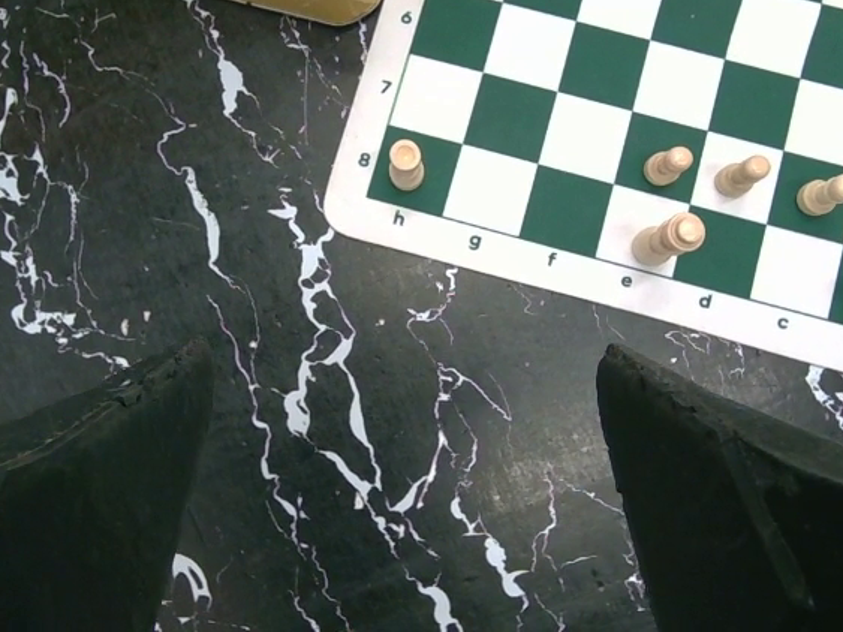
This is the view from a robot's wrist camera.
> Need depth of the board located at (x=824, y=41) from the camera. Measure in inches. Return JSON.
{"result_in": 12}
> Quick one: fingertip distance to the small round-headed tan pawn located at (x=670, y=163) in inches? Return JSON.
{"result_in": 7}
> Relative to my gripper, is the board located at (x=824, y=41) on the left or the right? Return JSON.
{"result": "right"}
